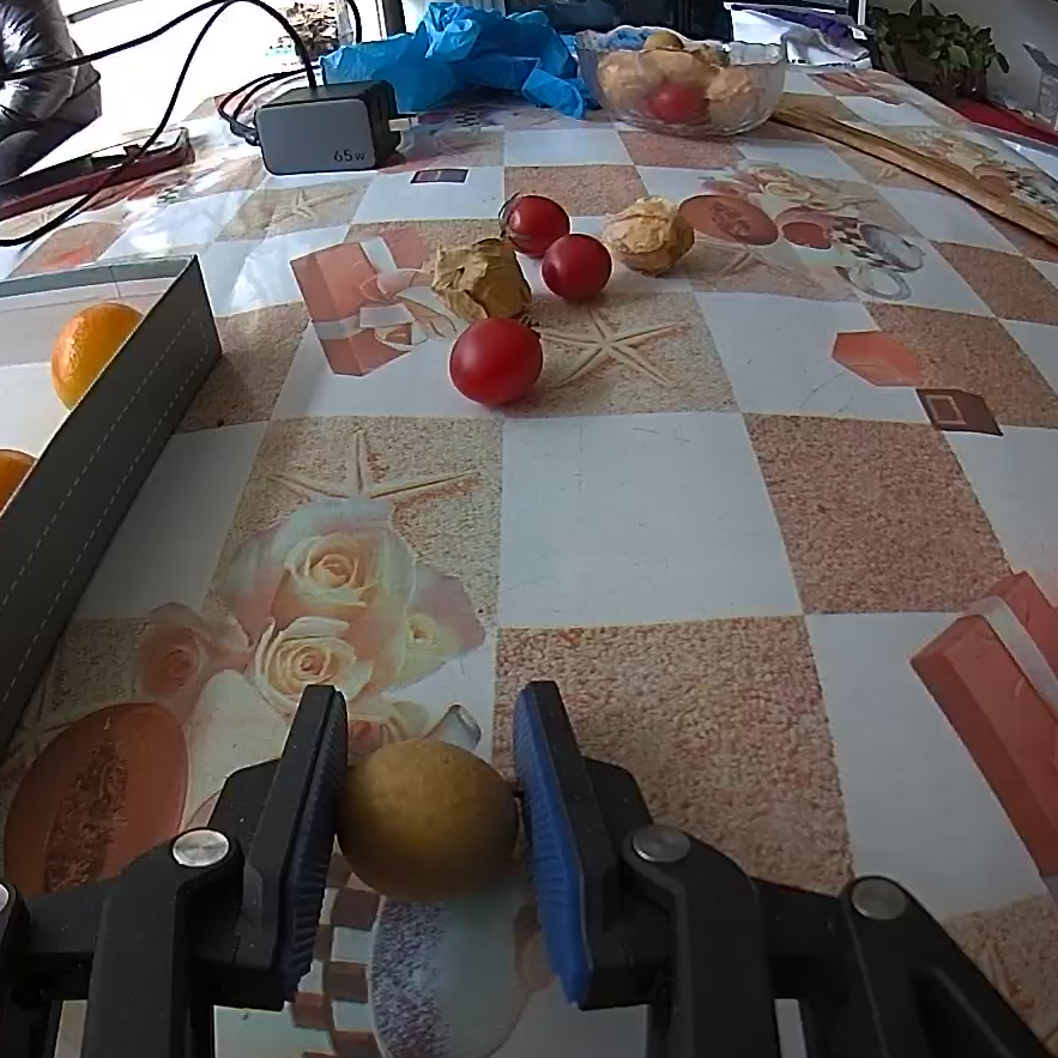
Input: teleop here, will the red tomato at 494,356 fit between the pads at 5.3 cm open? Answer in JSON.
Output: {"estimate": true}
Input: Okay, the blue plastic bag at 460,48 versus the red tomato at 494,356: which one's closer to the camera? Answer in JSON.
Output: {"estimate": "red tomato"}
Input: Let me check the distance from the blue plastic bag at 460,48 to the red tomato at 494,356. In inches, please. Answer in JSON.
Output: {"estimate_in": 11.6}
